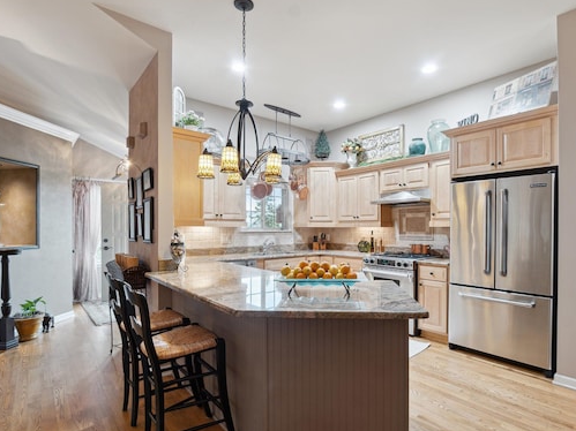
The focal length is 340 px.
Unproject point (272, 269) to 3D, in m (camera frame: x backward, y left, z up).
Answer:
(-4.95, 0.19, -0.76)

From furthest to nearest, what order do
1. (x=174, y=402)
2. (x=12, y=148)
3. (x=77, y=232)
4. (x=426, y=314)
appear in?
1. (x=77, y=232)
2. (x=12, y=148)
3. (x=174, y=402)
4. (x=426, y=314)

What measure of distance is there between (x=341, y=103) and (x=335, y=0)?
2.24m

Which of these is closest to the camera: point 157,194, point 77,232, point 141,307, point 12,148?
point 141,307

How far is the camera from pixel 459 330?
3454 millimetres

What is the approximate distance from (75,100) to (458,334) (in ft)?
17.5

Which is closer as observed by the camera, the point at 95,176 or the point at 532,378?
the point at 532,378

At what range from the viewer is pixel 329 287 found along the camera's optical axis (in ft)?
7.07

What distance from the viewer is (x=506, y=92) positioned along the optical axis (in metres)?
3.35

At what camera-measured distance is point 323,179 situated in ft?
18.1

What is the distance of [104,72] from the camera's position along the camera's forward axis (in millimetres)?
3737

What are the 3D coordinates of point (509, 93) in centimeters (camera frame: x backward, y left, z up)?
(-330, -227, 125)

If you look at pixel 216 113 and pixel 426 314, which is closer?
pixel 426 314

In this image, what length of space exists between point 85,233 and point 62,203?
1325 mm

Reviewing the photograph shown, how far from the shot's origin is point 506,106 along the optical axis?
329 centimetres

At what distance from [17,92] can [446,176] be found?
537 cm

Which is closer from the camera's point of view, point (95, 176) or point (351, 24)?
point (351, 24)

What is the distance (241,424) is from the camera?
6.81 feet

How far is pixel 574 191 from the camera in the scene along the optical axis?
262 centimetres

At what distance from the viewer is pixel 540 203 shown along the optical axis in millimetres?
2833

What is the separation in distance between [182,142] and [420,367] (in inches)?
123

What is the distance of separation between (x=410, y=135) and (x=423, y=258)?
1825mm

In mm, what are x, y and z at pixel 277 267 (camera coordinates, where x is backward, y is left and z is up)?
(-5004, 128, -756)
